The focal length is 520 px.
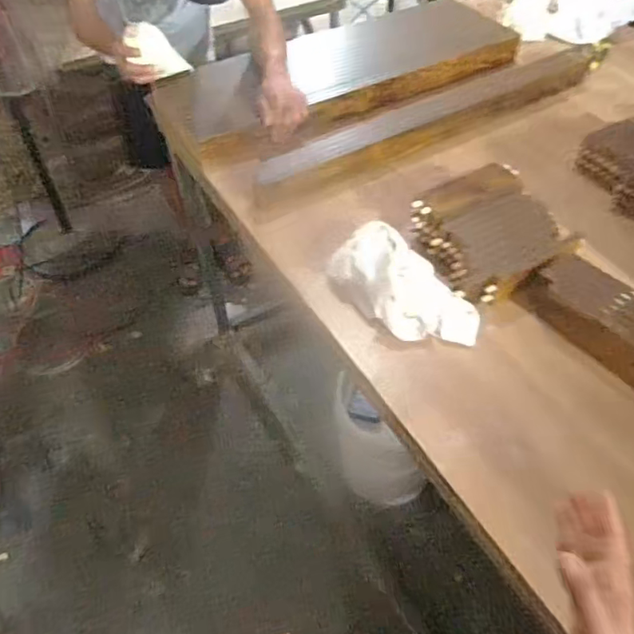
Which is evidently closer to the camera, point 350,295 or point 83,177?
point 350,295

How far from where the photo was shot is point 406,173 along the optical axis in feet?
3.448

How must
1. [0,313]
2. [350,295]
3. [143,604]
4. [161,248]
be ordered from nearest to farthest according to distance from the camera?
[350,295], [143,604], [0,313], [161,248]

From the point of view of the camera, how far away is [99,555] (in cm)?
148.3

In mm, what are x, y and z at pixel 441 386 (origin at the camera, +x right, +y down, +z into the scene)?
(173, 97, 731)

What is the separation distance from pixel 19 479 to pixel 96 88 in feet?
4.621

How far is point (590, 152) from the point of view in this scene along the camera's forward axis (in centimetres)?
100.8

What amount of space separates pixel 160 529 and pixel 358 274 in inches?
42.61

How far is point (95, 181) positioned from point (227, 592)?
1607 millimetres

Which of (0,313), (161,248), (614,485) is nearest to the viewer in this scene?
(614,485)

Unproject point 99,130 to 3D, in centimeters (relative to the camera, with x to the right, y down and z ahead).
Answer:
(-85.2, -73.0, 205.1)

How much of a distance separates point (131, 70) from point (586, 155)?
92.5 cm

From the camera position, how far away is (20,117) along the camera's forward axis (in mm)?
1908

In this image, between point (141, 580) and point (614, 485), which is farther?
point (141, 580)

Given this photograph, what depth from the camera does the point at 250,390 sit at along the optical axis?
5.868 ft

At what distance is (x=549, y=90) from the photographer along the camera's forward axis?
3.759 feet

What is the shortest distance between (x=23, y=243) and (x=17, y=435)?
34.07 inches

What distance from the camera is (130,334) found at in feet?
6.464

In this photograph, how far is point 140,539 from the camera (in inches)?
58.41

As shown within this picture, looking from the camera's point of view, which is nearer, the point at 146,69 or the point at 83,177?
the point at 146,69

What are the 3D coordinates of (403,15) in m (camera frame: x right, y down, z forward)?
(0.326, -1.134, 1.972)

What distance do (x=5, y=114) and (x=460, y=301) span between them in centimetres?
189.2

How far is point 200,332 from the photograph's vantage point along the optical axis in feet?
6.167
